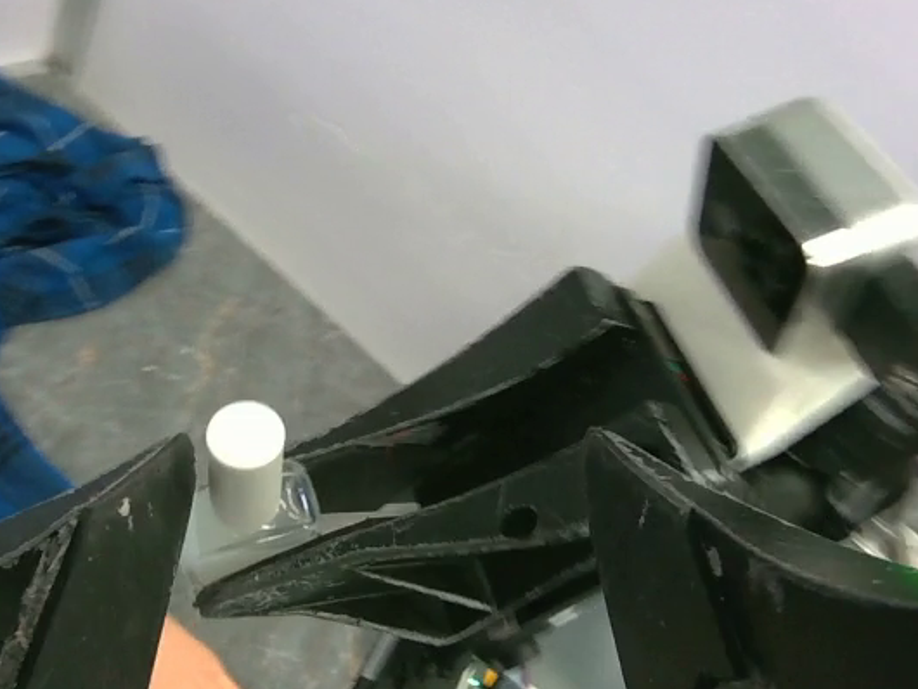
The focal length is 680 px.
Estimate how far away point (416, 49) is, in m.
0.680
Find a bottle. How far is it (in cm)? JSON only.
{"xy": [257, 509], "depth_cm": 14.8}
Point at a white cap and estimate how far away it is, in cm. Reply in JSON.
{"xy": [245, 433], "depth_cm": 13.5}
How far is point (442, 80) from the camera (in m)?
0.685
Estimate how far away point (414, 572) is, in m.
0.176
